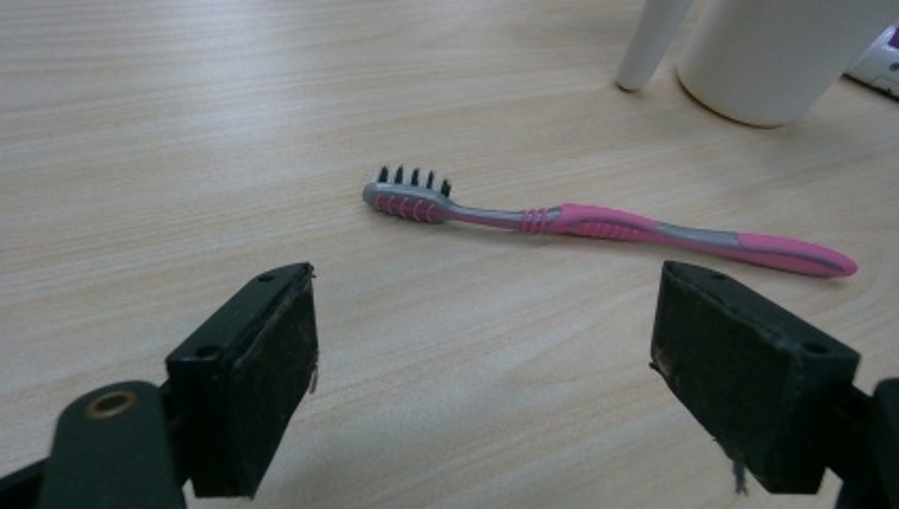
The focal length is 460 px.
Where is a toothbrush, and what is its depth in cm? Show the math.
Position in the image: (414, 198)
Edges: (366, 185), (848, 275)
Size in pixels = sqrt((848 - 366)^2 + (275 - 185)^2) = 490 px
Real size ≈ 18.9 cm
Depth = focal length * real size / size in pixels = 460 * 18.9 / 490 = 17.7 cm
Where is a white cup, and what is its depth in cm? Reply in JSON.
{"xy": [772, 47], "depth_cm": 20.7}
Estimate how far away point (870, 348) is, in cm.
16.4
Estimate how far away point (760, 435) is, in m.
0.069
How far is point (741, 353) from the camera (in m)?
0.073
